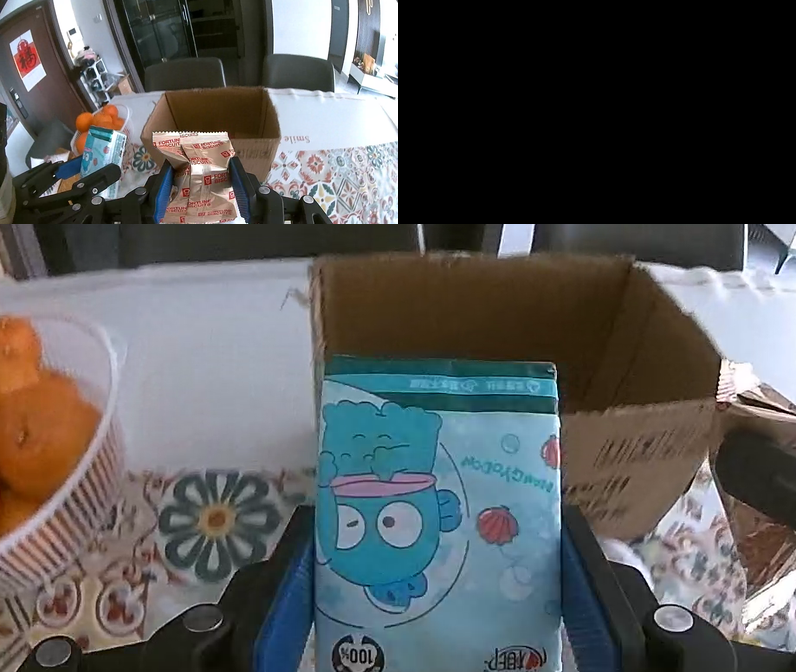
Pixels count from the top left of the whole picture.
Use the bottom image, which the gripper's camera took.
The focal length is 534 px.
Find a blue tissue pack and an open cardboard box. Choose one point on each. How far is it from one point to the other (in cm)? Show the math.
Blue tissue pack: pixel (439, 523), depth ≈ 10.4 cm
Open cardboard box: pixel (617, 462), depth ≈ 27.9 cm
Offset across the image ≈ 10.0 cm
Depth offset = 27.9 - 10.4 = 17.5 cm
Straight-line distance = √(offset across the image² + depth offset²) = √(10.0² + 17.5²) = 20.2 cm
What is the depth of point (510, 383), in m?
0.114
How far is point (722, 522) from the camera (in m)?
0.390
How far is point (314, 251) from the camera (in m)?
0.606
